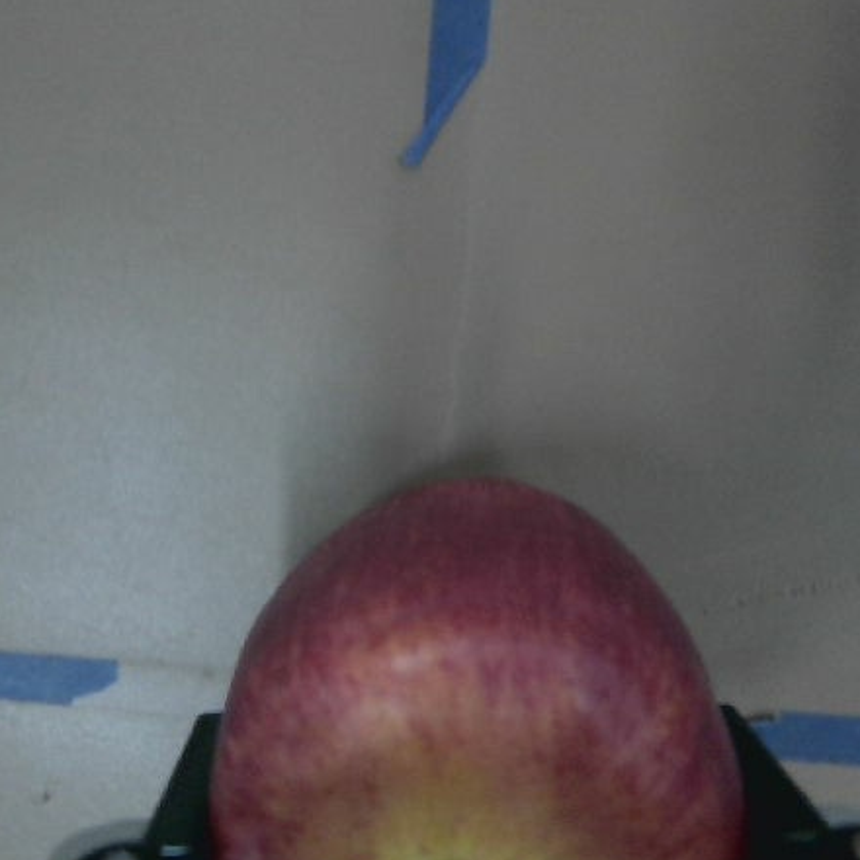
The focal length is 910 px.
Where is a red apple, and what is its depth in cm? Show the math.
Pixel: (473, 700)
Opposite edges: (233, 682), (708, 682)
Size in the image = 708 - 233 = 475 px
Physical size ≈ 6.9 cm
Distance = focal length · physical size / size in the image = 910 · 6.9 / 475 = 13.2 cm
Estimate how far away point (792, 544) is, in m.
0.165
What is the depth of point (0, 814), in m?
0.180
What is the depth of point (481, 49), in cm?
15.6
